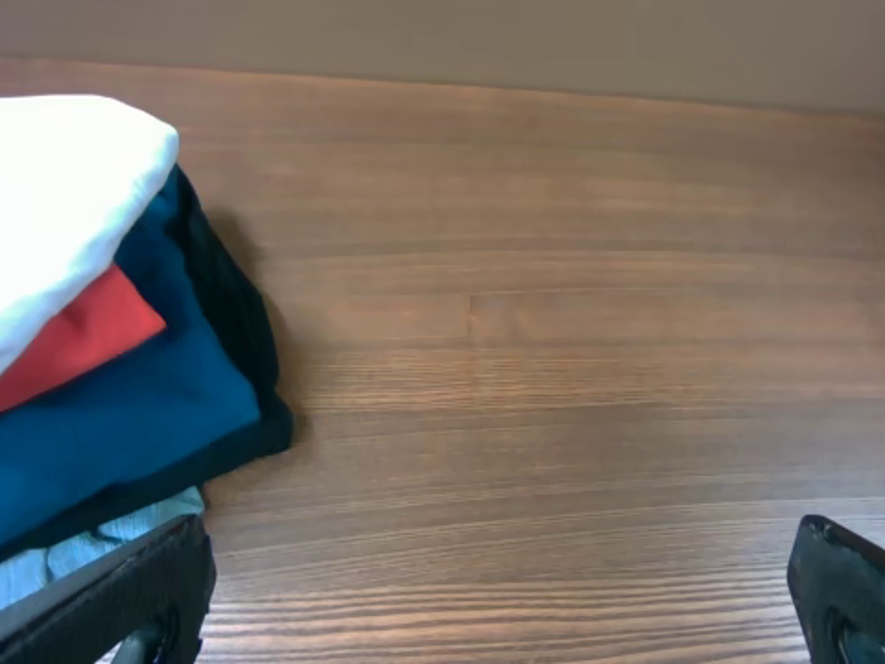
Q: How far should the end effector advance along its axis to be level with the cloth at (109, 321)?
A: Moving straight along its axis, the tool tip reaches the level of the cloth at (109, 321) after 0.182m.
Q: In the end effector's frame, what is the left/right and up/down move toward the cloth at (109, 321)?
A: To line the gripper up with the cloth at (109, 321) in its own frame, it should move 0.186m left and 0.046m down.
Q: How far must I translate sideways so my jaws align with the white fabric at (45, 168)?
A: Relative to the jaws, the side-to-side position of the white fabric at (45, 168) is 0.210m left.
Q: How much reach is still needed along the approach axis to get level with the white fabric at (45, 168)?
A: In the gripper's forward direction, the gap from the tips to the white fabric at (45, 168) measures 0.204m.
